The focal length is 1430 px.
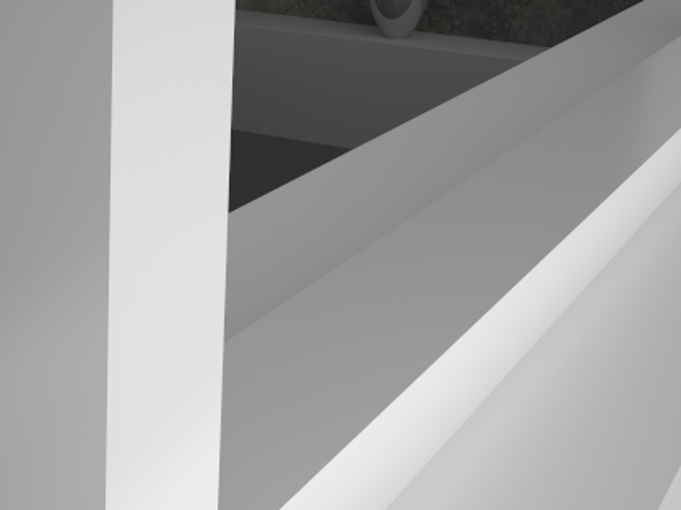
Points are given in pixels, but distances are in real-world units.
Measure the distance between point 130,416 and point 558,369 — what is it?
0.50m

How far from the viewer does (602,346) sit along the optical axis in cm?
99

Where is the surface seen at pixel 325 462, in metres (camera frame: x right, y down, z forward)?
(-0.01, 0.09, 0.68)

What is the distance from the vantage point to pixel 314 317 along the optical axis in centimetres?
85

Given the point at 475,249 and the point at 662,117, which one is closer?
the point at 475,249

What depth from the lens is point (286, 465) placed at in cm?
67

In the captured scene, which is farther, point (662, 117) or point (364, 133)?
point (364, 133)

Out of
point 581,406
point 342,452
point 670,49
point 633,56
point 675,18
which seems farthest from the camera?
point 675,18

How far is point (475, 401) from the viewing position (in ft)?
2.89

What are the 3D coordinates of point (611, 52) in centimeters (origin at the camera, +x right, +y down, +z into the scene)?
(39, -29, 207)

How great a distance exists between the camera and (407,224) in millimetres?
1029

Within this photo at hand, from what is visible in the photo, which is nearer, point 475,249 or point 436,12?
point 475,249

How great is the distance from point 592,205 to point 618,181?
8cm

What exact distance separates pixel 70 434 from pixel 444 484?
0.34m

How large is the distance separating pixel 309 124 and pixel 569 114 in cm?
362

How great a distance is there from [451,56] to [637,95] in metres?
3.24

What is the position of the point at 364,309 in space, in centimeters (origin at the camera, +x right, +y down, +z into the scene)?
(1, 3, 86)

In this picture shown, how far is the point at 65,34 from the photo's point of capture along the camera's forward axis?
1.47ft

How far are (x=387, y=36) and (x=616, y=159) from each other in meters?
3.69

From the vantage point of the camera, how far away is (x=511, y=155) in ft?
4.05

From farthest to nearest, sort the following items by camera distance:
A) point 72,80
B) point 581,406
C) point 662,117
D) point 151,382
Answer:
point 662,117 > point 581,406 > point 151,382 > point 72,80

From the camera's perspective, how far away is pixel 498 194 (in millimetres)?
1117

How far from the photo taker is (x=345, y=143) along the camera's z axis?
4.95 meters
